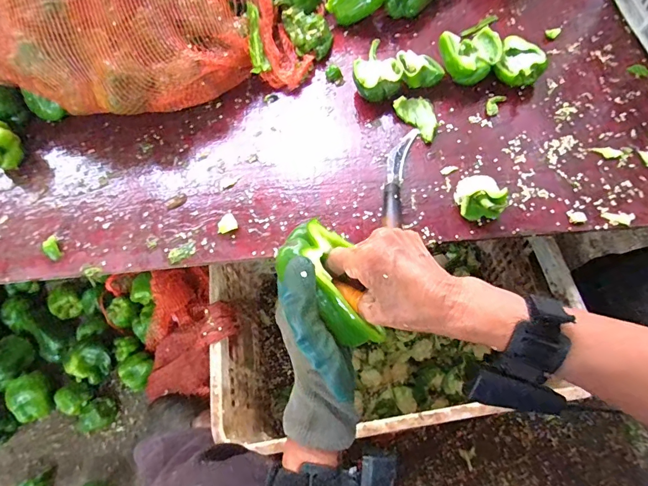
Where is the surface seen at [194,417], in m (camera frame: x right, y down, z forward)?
(-0.233, 0.314, 0.704)

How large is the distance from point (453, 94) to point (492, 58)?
0.232 feet

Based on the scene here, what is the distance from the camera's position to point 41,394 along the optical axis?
2.522 feet

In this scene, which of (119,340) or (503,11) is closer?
(503,11)

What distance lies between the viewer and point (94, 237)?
57.3 cm

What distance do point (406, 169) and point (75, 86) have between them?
0.500 m

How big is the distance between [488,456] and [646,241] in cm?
58.9

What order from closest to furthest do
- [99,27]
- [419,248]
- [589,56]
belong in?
[419,248], [99,27], [589,56]

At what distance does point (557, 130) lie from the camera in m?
0.573

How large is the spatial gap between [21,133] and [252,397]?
0.596 m

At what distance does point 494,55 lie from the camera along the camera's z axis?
0.595 meters

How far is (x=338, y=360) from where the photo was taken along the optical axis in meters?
0.314

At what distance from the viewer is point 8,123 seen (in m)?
0.649

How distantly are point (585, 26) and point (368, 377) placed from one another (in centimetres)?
72.1

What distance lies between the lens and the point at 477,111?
1.964 ft

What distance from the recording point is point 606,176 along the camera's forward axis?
540 millimetres

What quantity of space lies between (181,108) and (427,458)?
74.7 cm

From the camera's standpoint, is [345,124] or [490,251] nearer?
[345,124]

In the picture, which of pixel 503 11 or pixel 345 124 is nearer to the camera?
pixel 345 124

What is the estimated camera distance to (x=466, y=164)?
0.563m

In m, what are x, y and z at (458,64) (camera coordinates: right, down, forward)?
(0.201, -0.267, 0.585)

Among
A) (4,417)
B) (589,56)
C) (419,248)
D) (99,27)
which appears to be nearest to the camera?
(419,248)

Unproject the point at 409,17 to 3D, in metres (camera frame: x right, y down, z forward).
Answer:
(0.152, -0.402, 0.698)
